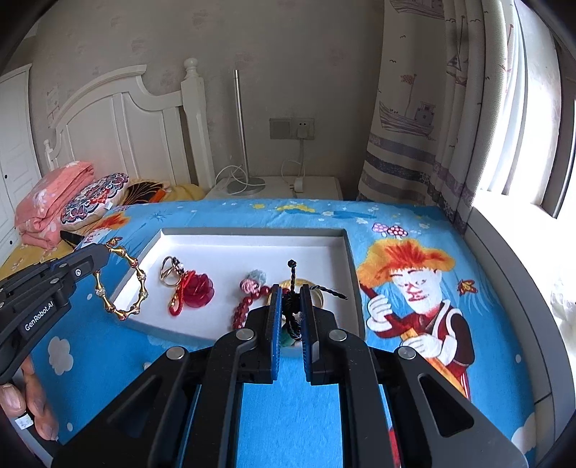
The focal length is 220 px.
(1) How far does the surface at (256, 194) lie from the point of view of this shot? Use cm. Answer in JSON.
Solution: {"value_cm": 79}
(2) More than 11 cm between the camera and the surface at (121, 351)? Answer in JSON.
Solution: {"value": true}
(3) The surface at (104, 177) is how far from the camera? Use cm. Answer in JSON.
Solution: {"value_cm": 73}
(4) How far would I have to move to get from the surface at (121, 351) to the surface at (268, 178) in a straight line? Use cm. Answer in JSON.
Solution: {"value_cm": 83}
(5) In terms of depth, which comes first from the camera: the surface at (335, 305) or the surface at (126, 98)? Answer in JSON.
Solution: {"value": "surface at (335, 305)"}
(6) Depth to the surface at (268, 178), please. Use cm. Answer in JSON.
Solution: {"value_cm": 91}
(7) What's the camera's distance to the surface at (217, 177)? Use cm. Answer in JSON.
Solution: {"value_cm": 96}
